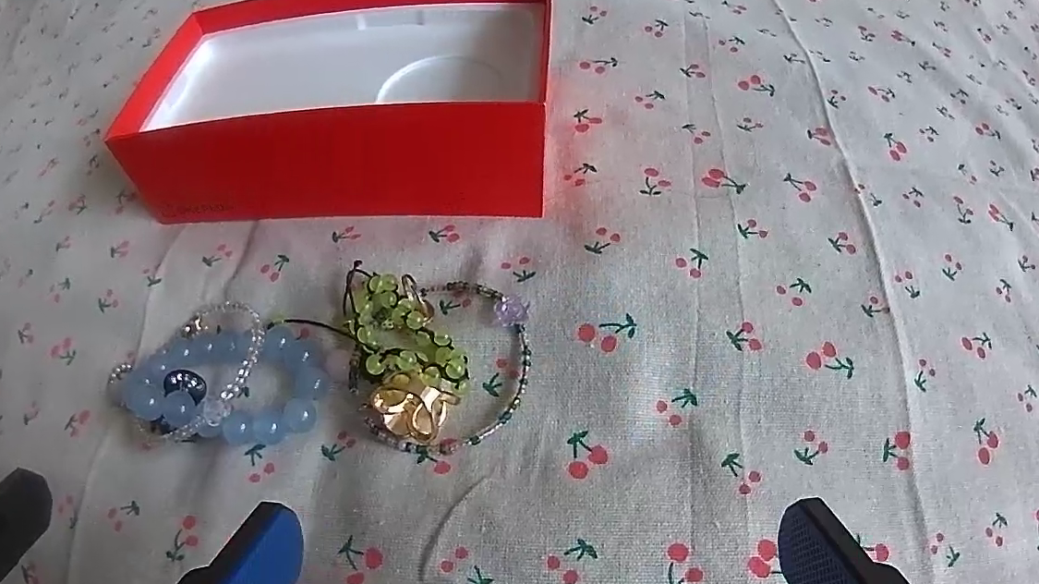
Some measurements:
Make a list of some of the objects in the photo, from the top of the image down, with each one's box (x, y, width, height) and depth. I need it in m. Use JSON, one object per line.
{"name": "thin beaded bracelet", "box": [348, 281, 184, 176], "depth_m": 0.190}
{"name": "blue bead bracelet", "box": [108, 301, 222, 145], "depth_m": 0.160}

